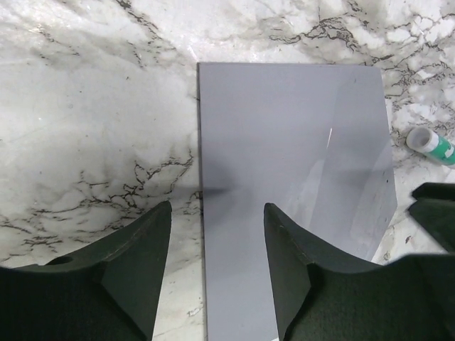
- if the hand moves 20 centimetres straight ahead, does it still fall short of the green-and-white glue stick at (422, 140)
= No
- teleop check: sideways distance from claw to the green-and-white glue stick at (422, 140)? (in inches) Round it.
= right 6
